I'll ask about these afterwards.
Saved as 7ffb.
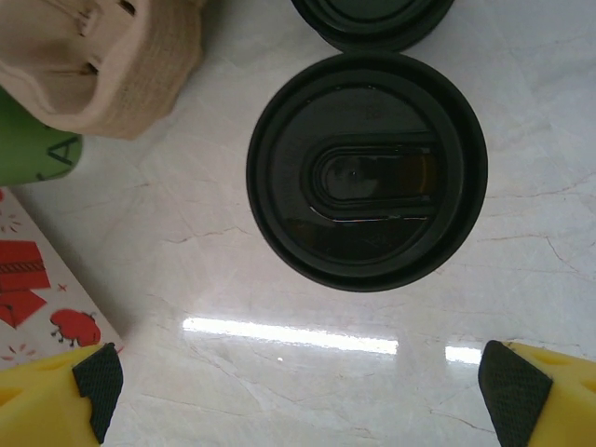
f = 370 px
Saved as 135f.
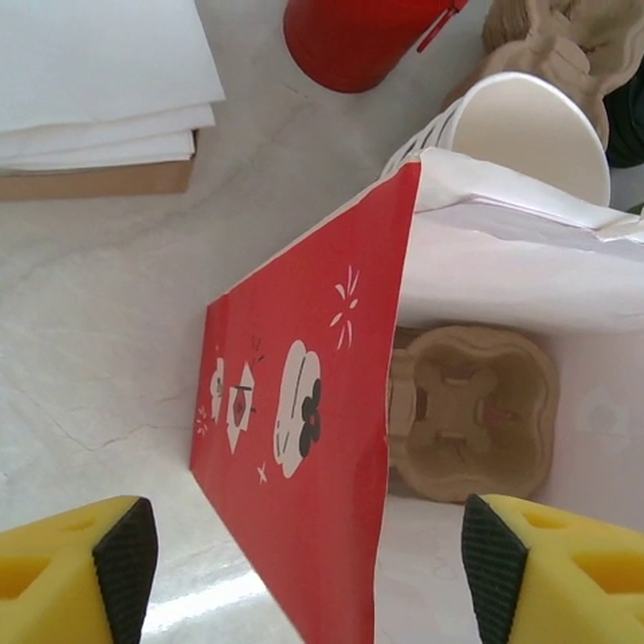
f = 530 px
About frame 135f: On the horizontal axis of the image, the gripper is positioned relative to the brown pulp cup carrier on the left.
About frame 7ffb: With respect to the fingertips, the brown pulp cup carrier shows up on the left side of the frame.
